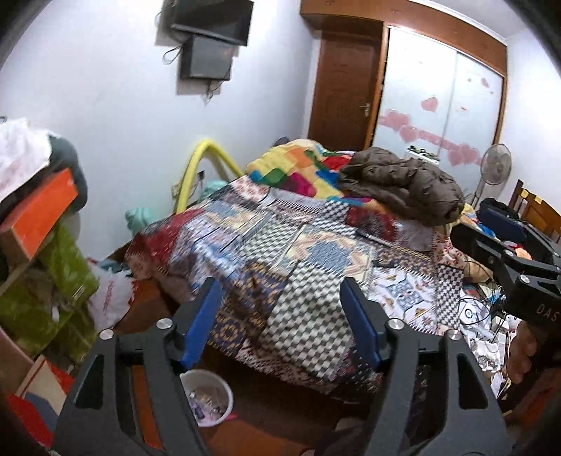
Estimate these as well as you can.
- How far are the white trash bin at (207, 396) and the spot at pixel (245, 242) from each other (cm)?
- Estimated: 57.3 cm.
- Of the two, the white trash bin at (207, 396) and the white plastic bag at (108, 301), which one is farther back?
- I think the white plastic bag.
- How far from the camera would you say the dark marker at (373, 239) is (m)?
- It's about 0.664 m away.
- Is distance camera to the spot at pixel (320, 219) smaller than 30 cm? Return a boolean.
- false
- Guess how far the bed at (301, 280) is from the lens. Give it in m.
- 0.499 m from the camera.
